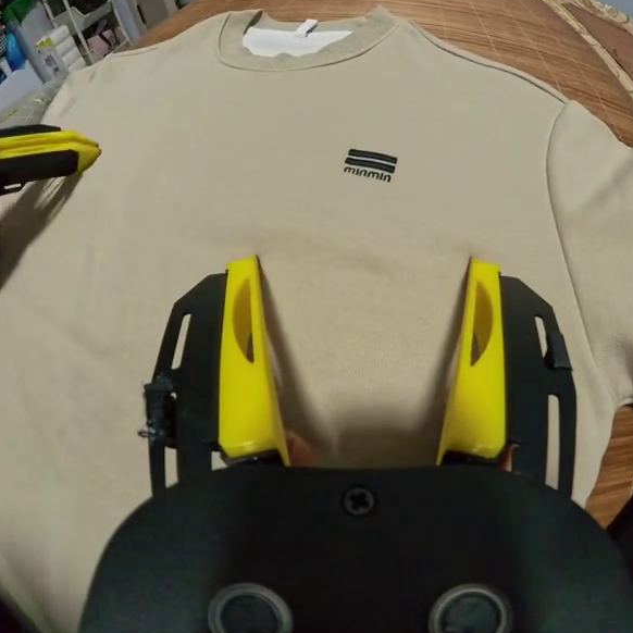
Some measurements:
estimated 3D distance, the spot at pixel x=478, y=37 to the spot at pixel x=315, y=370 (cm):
45.3
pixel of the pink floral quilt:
no pink floral quilt in view
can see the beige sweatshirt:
Y
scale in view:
N
